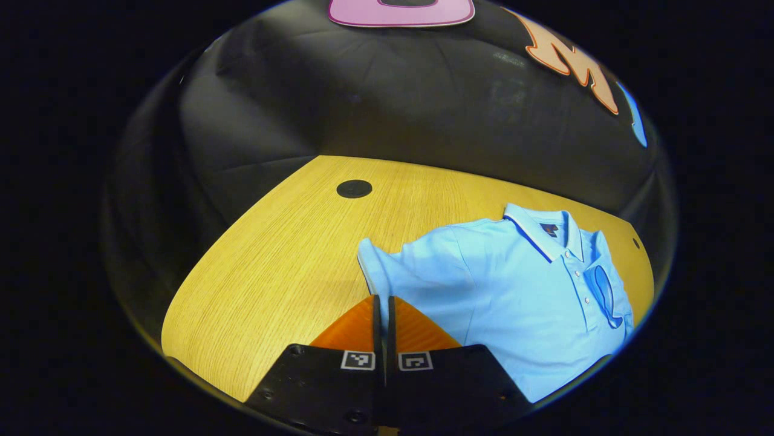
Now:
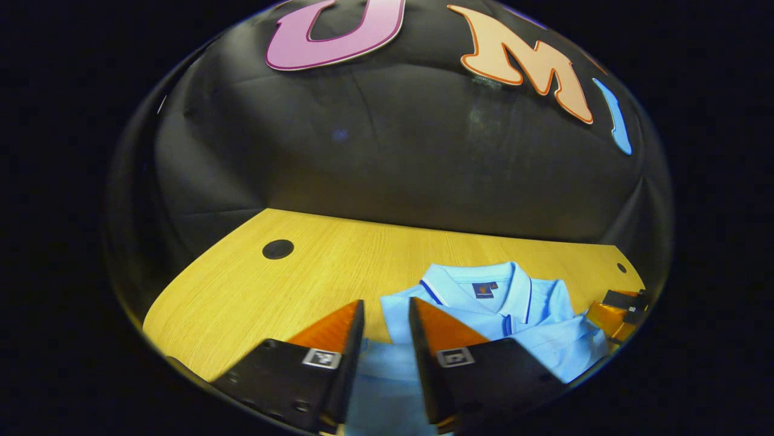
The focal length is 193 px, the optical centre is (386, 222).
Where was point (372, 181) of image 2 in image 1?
[448, 130]
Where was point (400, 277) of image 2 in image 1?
[484, 213]
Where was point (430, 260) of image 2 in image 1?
[502, 201]
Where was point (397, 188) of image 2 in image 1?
[470, 139]
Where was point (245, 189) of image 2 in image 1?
[296, 137]
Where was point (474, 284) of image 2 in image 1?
[541, 224]
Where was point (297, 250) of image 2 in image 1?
[376, 189]
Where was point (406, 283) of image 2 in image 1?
[491, 217]
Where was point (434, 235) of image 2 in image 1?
[496, 185]
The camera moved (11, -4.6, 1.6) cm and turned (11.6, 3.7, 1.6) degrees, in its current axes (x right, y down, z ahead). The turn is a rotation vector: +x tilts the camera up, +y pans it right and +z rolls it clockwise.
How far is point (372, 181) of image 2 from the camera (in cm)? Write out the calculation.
Match in image 1: (448, 130)
Lens distortion: too large to triangulate
Estimated depth ≈ 32.0 cm
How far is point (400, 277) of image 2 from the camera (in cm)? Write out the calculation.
Match in image 1: (484, 213)
Lens distortion: too large to triangulate
Estimated depth ≈ 24.6 cm
